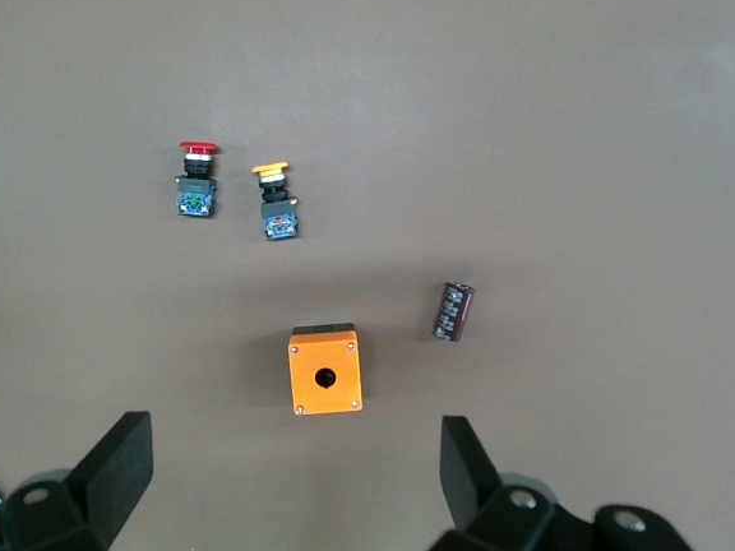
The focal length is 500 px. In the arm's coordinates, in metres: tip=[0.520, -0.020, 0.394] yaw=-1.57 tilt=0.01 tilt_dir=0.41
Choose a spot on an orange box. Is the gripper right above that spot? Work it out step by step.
Orange box: pixel (323, 351)
Spot straight below the gripper: (322, 264)
Gap right in the image ≈ 0.001 m
Gap up in the image ≈ -0.083 m
Image right, in the arm's axes = (cos(yaw), sin(yaw)) = (cos(-1.57), sin(-1.57)) = (0.001, -1.000)
Image up, in the arm's axes = (-sin(yaw), cos(yaw)) = (1.000, 0.001)
Move = gap right × image right + gap up × image up = 0.001 × (0.001, -1.000) + (-0.083) × (1.000, 0.001) = (-0.083, -0.001) m
Goal = tip + move = (0.520, -0.020) + (-0.083, -0.001) = (0.437, -0.021) m
Length of the move = √((-0.083)² + (-0.001)²) = 0.083 m
Lined up (within 0.02 m)? 0.083 ≥ 0.02, so no
